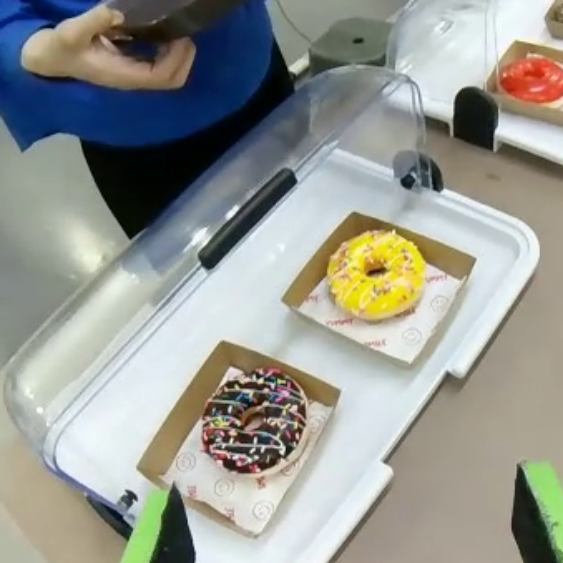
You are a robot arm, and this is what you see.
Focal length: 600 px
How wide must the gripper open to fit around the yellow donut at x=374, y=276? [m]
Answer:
About 0.090 m.
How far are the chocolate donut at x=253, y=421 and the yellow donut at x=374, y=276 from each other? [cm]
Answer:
About 18.8 cm.
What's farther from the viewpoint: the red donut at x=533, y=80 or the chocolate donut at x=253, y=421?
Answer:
The red donut.
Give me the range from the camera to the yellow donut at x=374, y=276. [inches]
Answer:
About 23.0 in.
